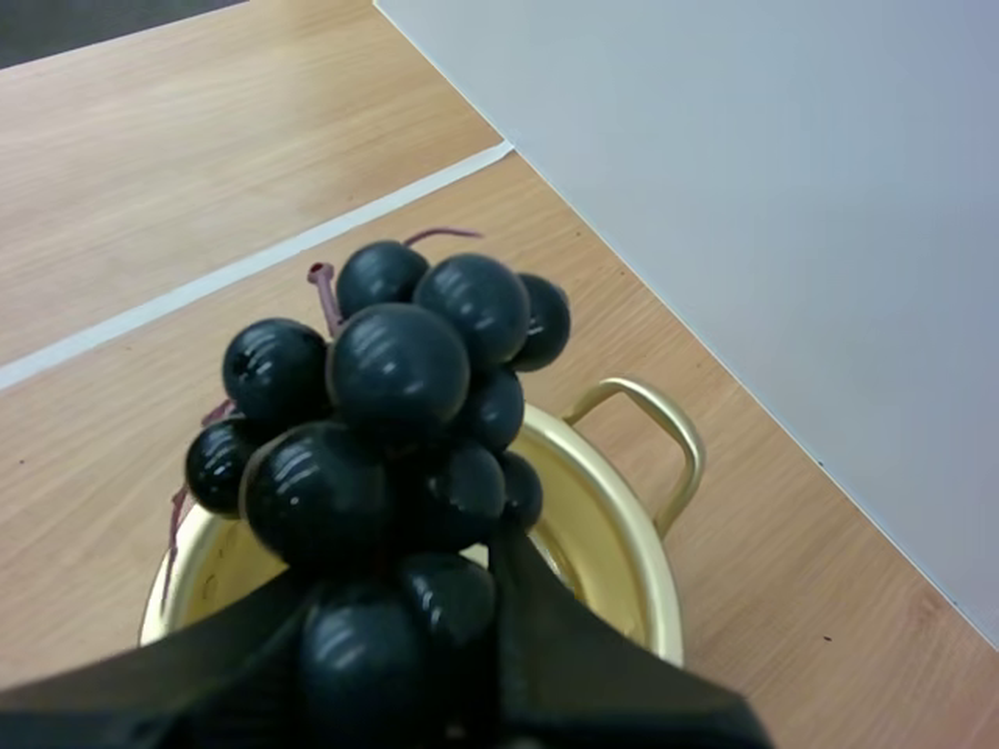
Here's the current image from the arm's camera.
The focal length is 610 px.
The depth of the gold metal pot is 215 mm.
